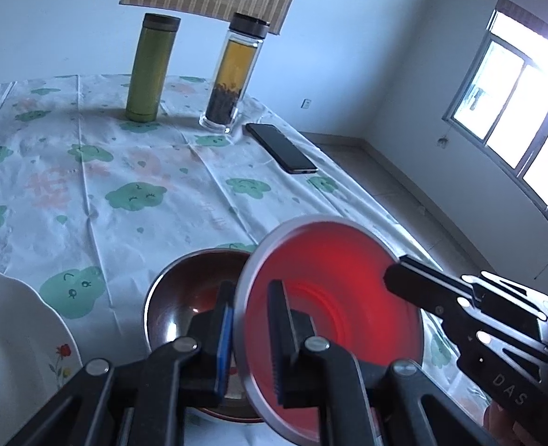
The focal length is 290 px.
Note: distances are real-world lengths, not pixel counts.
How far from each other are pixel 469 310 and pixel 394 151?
3.397 meters

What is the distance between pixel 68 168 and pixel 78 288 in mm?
178

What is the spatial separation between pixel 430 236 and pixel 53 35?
3.324 metres

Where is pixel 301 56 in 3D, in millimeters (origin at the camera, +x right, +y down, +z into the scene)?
(253, -1366, 2075)

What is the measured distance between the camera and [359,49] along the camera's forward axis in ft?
7.615

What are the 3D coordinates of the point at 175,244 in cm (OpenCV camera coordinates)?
(-9.8, 2.2, 27.6)

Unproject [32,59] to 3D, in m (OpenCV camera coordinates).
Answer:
(-1.315, -0.910, 0.956)

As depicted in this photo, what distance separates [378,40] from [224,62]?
2.721m

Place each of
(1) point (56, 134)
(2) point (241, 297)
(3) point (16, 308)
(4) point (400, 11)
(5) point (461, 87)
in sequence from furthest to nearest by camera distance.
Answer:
(5) point (461, 87) → (4) point (400, 11) → (1) point (56, 134) → (3) point (16, 308) → (2) point (241, 297)

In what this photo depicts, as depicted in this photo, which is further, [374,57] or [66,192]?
[374,57]

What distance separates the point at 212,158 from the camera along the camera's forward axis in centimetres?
41.3

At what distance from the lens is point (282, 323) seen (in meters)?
0.091

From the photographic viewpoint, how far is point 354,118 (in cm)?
301.0

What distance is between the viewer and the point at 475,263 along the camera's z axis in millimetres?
2541

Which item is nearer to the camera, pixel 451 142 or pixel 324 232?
pixel 324 232

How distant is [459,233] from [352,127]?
1707mm

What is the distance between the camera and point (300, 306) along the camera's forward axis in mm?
166

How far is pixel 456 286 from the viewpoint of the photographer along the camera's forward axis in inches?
5.51

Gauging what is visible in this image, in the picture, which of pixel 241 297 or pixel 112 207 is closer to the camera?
pixel 241 297

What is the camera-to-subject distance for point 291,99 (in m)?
2.358

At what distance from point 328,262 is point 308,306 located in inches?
1.14

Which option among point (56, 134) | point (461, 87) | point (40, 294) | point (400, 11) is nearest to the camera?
point (40, 294)

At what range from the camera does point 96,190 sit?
279 millimetres
